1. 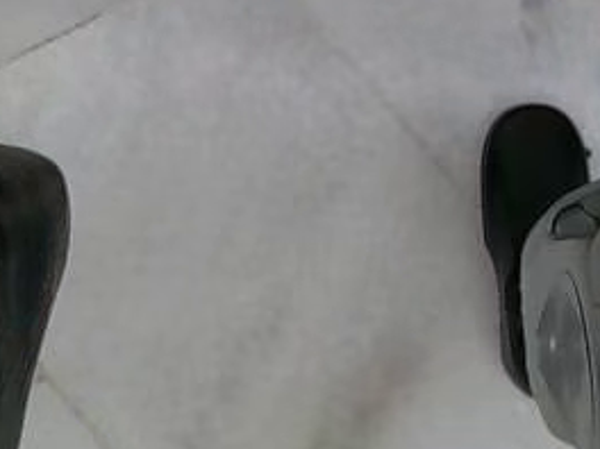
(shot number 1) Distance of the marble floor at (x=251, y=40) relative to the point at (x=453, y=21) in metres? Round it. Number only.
0.14

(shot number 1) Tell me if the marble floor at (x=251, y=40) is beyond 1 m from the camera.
Nope.

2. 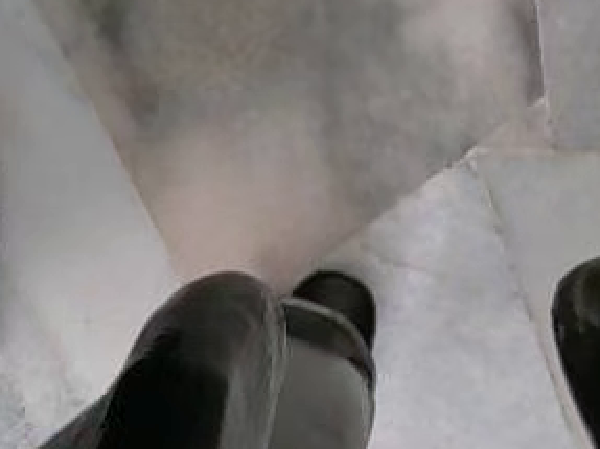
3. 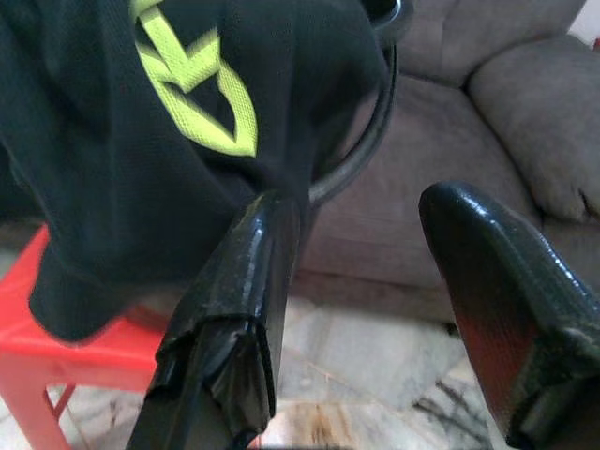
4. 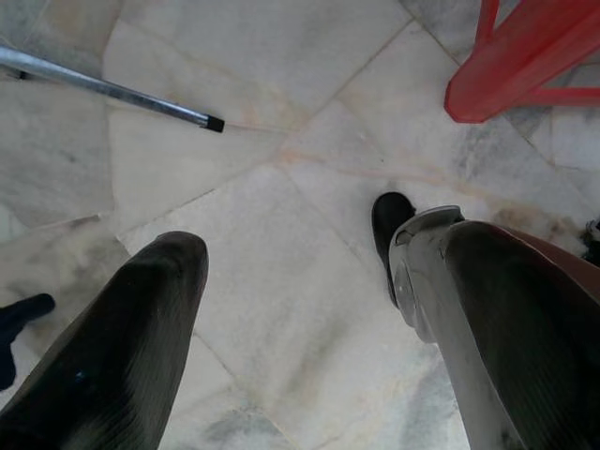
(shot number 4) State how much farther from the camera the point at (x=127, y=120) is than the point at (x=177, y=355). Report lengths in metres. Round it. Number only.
0.59

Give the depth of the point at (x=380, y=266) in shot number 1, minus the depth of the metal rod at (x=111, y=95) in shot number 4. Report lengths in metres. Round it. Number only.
0.13

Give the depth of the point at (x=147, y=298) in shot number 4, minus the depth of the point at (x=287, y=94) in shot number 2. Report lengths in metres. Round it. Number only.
-0.55

